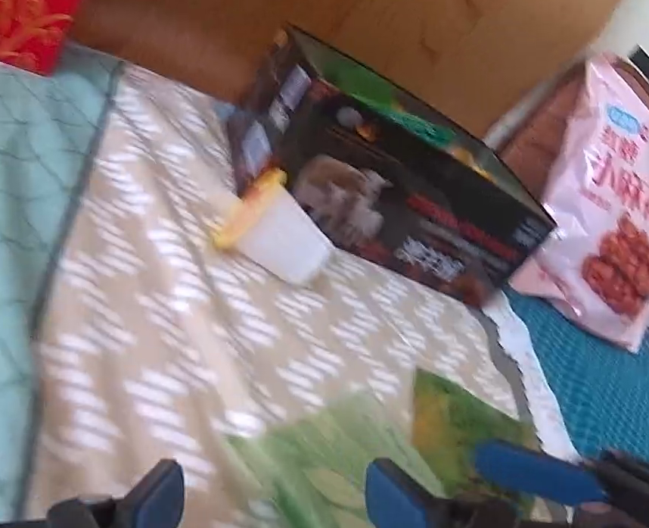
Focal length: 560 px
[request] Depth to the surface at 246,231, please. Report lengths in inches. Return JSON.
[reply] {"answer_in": 9.9}
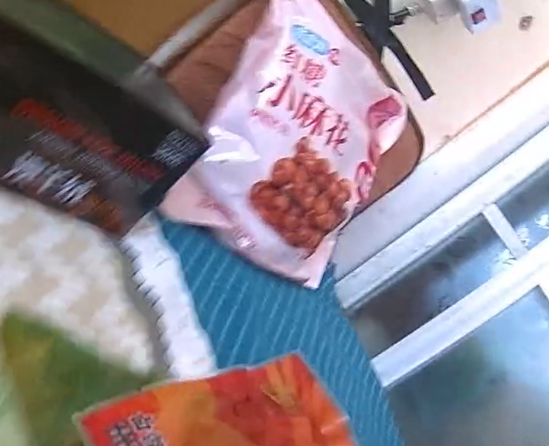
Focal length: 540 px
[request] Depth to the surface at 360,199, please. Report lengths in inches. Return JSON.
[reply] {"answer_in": 20.2}
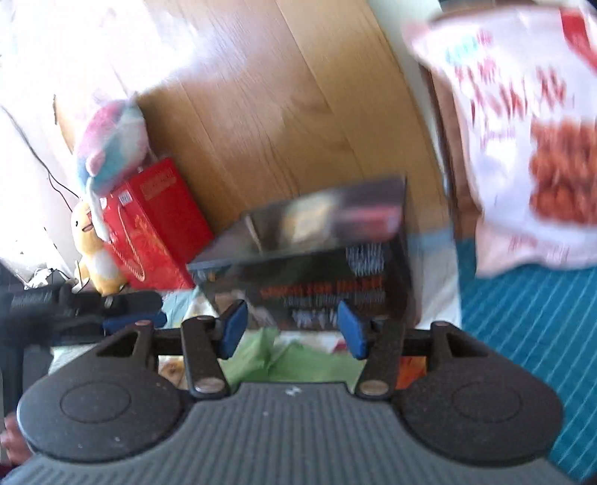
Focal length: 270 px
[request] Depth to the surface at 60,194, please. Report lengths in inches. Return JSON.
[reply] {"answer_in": 24.6}
